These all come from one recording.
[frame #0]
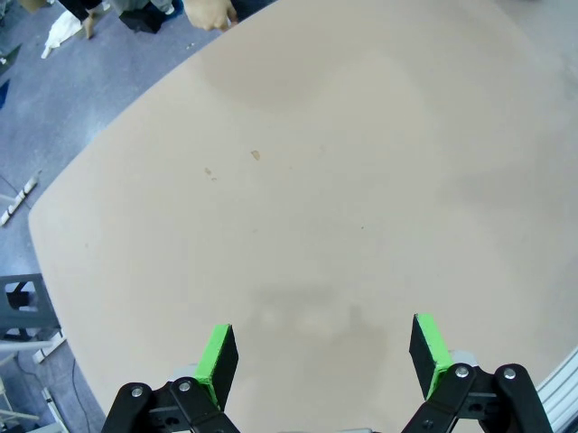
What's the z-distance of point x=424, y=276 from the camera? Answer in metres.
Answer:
approx. 0.292 meters
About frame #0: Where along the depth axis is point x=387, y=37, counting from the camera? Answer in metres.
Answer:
approx. 0.337 meters
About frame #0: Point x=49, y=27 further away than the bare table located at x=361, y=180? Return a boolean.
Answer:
true
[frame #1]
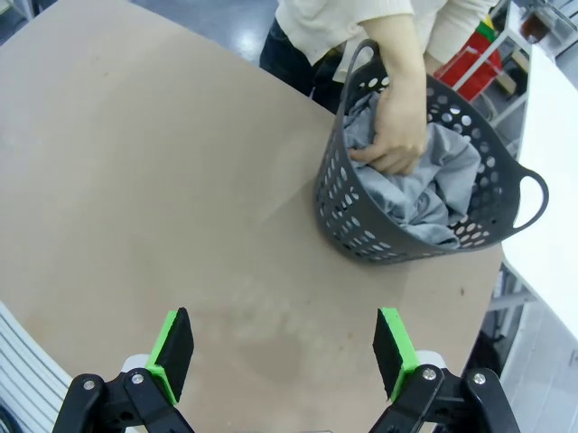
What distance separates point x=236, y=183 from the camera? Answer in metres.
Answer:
approx. 0.481 meters
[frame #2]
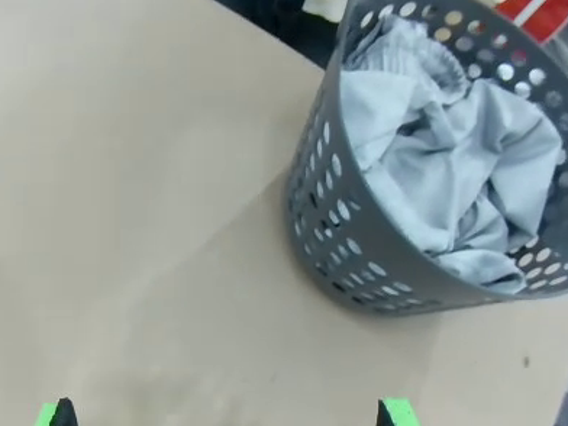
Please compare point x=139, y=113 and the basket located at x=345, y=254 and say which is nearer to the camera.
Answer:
the basket located at x=345, y=254
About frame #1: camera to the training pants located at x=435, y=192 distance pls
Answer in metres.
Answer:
approx. 0.423 meters
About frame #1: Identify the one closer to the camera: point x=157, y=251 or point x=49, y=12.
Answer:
point x=157, y=251
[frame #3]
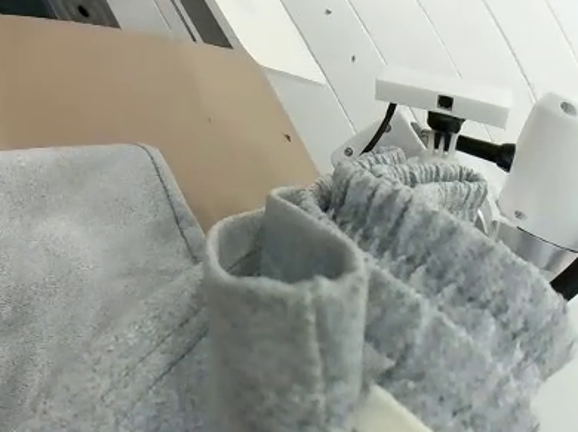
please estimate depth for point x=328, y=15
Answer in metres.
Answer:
approx. 1.617 meters
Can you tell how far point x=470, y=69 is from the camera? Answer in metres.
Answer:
approx. 1.596 meters
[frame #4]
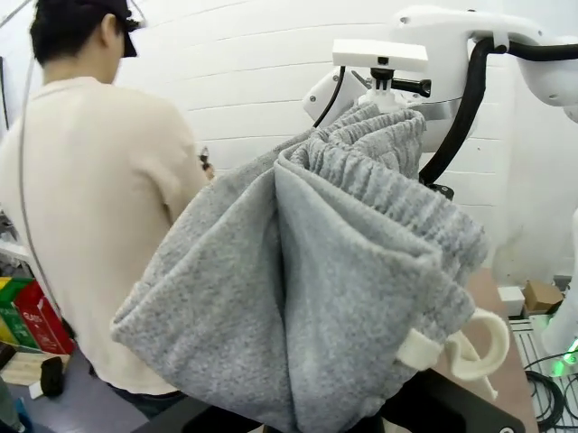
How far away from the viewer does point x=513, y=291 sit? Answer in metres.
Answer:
approx. 1.446 meters
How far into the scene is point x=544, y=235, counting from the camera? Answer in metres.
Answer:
approx. 1.511 meters
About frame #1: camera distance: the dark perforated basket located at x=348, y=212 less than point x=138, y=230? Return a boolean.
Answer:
true
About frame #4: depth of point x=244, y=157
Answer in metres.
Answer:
approx. 1.826 meters
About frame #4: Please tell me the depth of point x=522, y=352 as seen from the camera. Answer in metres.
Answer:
approx. 0.649 meters
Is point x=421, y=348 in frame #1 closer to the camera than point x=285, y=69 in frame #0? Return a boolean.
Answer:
false
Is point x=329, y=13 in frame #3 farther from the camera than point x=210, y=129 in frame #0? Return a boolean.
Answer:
true
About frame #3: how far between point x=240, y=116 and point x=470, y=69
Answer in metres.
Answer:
approx. 1.247 meters
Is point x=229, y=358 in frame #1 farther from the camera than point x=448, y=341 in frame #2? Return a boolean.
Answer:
false
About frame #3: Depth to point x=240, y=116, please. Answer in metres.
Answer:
approx. 0.581 meters
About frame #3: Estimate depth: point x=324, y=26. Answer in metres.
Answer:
approx. 1.625 meters
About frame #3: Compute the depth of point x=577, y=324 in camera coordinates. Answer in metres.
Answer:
approx. 1.614 meters
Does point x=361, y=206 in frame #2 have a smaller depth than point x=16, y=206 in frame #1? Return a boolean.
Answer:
true
